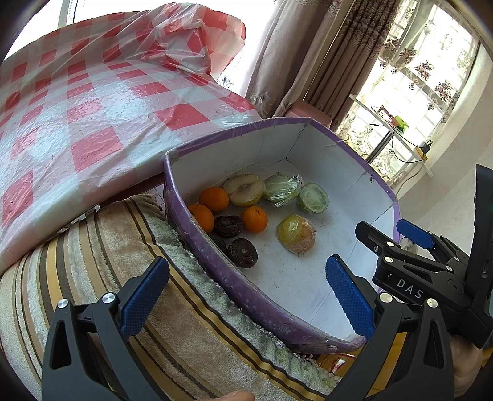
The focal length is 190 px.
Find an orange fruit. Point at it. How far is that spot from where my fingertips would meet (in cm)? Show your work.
Where the fingertips would meet: at (247, 254), depth: about 13.1 cm
Orange fruit: at (254, 217), depth: about 25.2 cm
Forward = object depth - fingertip depth = 25.2 - 13.1 = 12.1 cm
Right of the fingertips: about 0.9 cm
Down from the fingertips: about -1.7 cm
Distance = sqrt(forward^2 + right^2 + down^2) = sqrt(12.1^2 + 0.9^2 + (-1.7)^2) = 12.3 cm
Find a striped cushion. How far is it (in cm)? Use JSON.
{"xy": [197, 344], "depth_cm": 8.1}
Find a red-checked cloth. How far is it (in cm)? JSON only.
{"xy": [137, 96], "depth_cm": 21.4}
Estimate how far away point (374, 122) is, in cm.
129.3
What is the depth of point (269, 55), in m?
0.775
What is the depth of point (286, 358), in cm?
9.7
